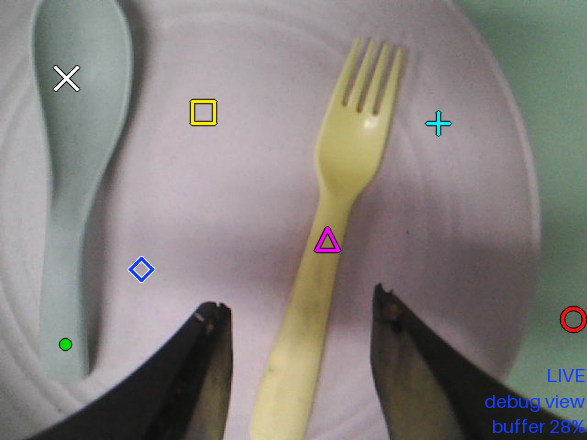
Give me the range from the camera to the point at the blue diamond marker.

183 mm

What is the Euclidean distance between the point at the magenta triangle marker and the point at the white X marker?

118 mm

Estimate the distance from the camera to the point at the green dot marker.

175 mm

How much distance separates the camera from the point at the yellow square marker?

179 mm

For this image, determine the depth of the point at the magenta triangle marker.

172 mm

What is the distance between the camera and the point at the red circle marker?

183 mm

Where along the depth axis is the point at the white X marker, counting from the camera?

175 mm

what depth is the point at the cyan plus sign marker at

174 mm

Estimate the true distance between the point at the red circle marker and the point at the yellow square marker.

170 mm

